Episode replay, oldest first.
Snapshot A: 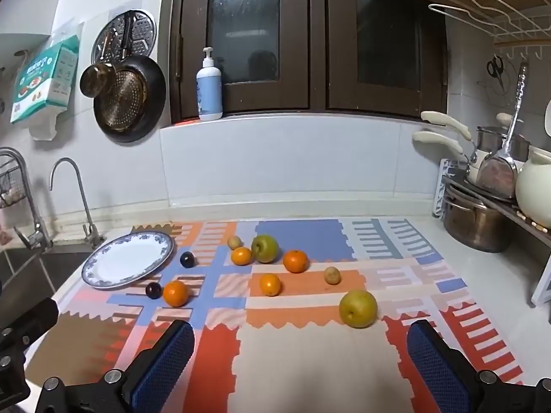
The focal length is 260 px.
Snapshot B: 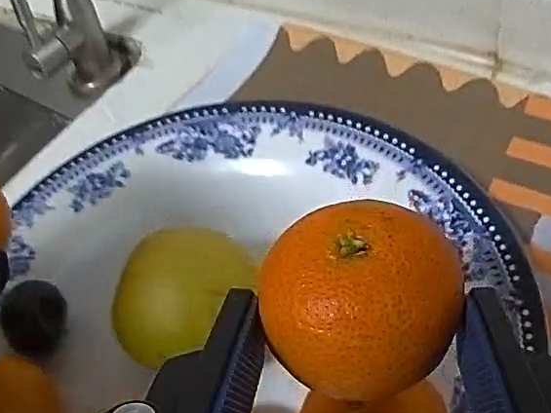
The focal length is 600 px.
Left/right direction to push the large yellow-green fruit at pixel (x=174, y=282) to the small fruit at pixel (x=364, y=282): right.
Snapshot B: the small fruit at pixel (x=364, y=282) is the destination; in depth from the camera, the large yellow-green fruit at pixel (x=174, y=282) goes closer
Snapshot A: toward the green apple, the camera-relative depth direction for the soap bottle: closer
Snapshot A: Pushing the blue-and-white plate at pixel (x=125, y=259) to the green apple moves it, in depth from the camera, closer
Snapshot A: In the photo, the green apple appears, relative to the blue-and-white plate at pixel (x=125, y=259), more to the right.
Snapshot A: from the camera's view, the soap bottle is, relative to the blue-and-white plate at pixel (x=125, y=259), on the right.
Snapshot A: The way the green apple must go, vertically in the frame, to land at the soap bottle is up.
